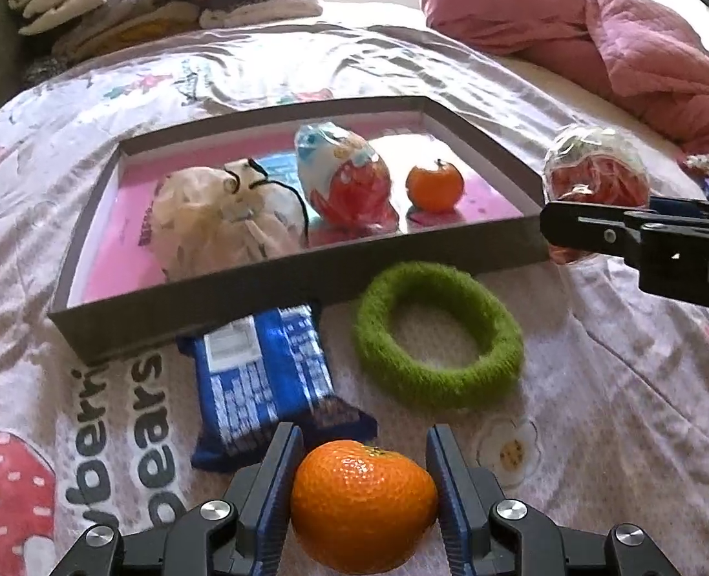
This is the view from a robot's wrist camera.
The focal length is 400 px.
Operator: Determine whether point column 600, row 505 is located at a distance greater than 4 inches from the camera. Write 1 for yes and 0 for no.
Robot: 1
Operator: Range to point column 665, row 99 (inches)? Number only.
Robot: 19.3
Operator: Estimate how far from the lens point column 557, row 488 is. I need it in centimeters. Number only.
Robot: 13.4
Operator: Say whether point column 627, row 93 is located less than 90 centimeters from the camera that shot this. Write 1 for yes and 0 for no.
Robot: 1
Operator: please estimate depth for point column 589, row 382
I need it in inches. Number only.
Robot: 6.6
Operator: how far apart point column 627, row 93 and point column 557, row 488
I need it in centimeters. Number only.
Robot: 69.7
